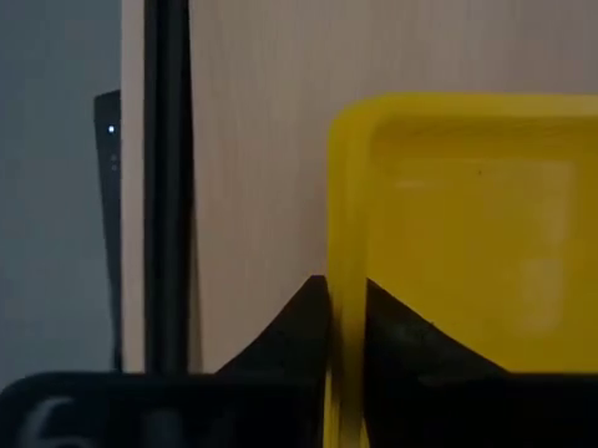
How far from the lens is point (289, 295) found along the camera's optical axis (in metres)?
0.171

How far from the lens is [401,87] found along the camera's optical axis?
0.150m

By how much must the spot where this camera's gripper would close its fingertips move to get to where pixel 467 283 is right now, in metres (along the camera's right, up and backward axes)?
(0.051, -0.002, -0.039)

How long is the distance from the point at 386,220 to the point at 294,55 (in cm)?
7.1

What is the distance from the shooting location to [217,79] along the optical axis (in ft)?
0.511

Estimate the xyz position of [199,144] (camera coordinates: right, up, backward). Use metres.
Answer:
(-0.039, 0.031, -0.158)

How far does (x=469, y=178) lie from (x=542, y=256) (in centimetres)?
4.3

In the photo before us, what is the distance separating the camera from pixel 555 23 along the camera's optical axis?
0.143 m

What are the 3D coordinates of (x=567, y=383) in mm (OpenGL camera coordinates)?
(24, -14, -35)

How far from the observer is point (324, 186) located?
16.0 centimetres

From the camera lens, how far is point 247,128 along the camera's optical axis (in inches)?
6.17

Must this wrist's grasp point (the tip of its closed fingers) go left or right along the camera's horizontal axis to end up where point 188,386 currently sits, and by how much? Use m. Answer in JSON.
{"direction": "left", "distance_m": 0.022}

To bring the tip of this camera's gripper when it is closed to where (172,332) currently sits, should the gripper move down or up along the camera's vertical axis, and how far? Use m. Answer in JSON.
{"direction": "down", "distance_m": 0.028}

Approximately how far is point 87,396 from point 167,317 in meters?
0.152

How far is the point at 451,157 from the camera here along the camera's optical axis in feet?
0.458

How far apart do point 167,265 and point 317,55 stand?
0.342ft

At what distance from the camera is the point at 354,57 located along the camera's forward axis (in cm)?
14.9

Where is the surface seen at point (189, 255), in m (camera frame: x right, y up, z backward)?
(-0.046, -0.014, -0.173)

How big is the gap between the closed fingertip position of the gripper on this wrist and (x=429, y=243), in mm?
52

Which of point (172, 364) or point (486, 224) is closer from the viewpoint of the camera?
point (486, 224)

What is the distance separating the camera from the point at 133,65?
0.155 metres

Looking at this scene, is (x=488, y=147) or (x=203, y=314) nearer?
(x=488, y=147)

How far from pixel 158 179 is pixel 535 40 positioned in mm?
153

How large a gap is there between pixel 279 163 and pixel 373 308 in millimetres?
89
